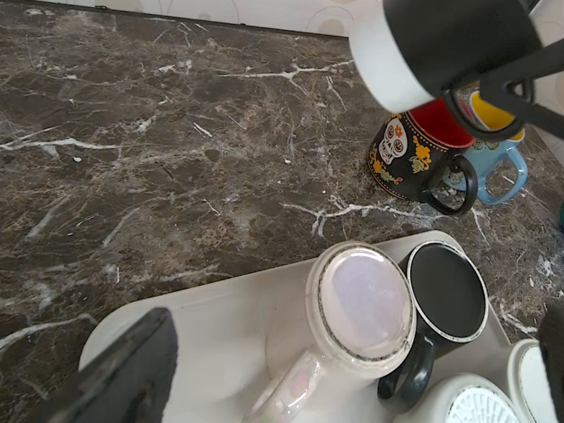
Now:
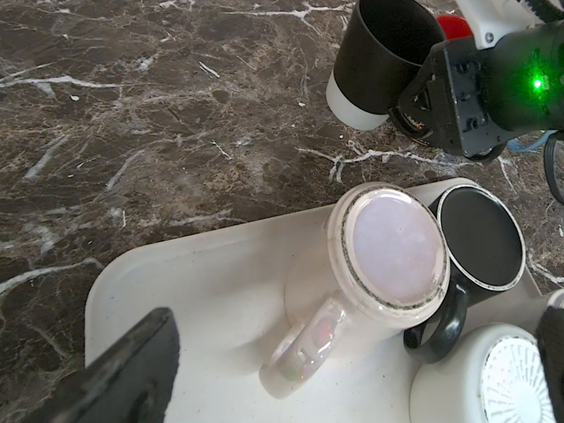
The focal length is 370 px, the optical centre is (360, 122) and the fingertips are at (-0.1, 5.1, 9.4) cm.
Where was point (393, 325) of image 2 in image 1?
[364, 376]
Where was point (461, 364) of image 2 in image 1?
[427, 413]
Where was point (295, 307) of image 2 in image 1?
[275, 360]
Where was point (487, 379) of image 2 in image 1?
out of view
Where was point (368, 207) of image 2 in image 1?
[343, 265]
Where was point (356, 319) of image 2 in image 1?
[330, 371]
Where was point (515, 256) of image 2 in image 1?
[478, 309]
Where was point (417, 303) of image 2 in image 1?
[385, 355]
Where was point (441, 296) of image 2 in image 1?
[407, 348]
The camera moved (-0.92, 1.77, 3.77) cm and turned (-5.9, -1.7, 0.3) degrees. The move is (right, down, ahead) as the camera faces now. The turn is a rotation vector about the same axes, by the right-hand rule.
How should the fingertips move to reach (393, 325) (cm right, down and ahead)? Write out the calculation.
Same point in image 1: (364, 376)
Lens distortion: small, but non-square pixels can throw off triangulation
Depth by eye ≈ 20.3 cm
Right of the camera ≈ 1.8 cm
Down from the camera ≈ 10.4 cm
From the fingertips = (right, down, depth) − fingertips = (1.8, 10.4, 20.3) − (-0.1, 5.1, 9.4) = (1.9, 5.3, 10.9) cm
Is that point where the fingertips would close? no
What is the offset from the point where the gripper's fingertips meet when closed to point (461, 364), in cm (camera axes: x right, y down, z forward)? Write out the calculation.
Same point in image 1: (427, 413)
Lens distortion: small
Without the rotation = (427, 413) rotated by (5.9, 1.7, -0.3) degrees = (435, 357)
Parallax in x = 435 − 461 = -26 px
Pixels from centre = 435 − 360 = 75 px
Depth = (focal length × move right − pixels from centre × move ahead) ÷ parallax = (370 × (-0.92) − 75 × 3.77) ÷ (-26) = (-340.4 − 282.75) ÷ (-26) = -623.15 ÷ (-26) = 24.0 cm
Right of the camera ≈ 6.5 cm
Down from the camera ≈ 14.7 cm
From the fingertips = (right, down, depth) − fingertips = (6.5, 14.7, 24.0) − (-0.1, 5.1, 9.4) = (6.6, 9.6, 14.6) cm
Is that point where the fingertips would close? no
